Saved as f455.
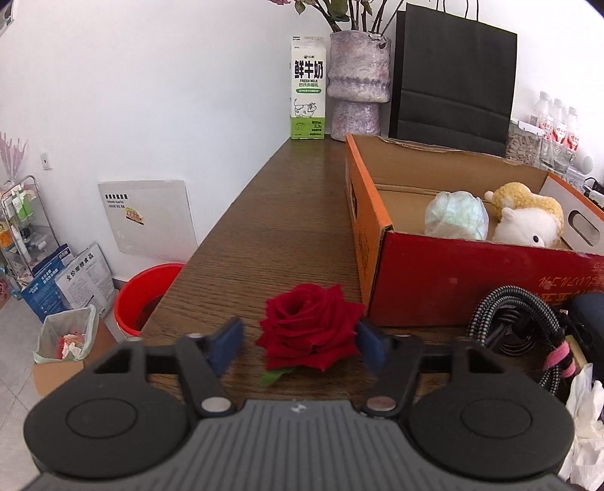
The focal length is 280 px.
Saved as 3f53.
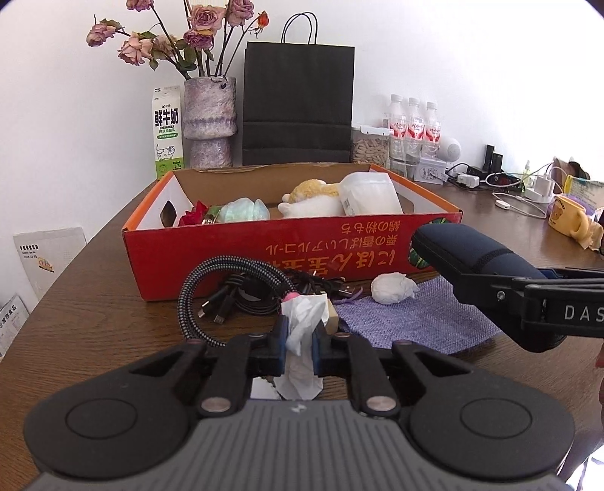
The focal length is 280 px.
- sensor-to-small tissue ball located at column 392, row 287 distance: 0.227 m
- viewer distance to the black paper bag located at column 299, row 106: 0.583 m
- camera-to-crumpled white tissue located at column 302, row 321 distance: 0.131 m
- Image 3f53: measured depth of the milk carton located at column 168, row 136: 0.580 m
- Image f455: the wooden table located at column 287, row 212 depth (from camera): 0.300 m
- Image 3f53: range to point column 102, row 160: 0.651 m
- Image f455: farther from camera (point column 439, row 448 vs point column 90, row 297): Point column 90, row 297
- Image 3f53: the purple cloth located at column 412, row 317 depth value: 0.211 m
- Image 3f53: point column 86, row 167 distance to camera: 0.650 m
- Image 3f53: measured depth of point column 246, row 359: 0.081 m
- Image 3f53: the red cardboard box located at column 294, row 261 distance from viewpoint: 0.238 m
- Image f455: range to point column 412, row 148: 0.309 m
